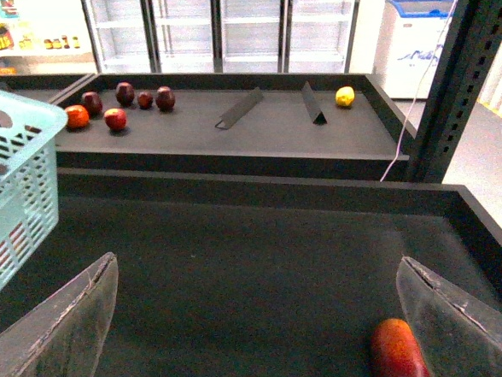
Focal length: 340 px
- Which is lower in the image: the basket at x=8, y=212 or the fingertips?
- The fingertips.
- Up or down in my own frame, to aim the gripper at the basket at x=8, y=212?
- Down.
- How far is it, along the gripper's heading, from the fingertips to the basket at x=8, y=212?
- Approx. 10 inches.
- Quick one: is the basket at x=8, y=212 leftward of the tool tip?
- yes
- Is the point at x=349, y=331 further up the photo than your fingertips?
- No.
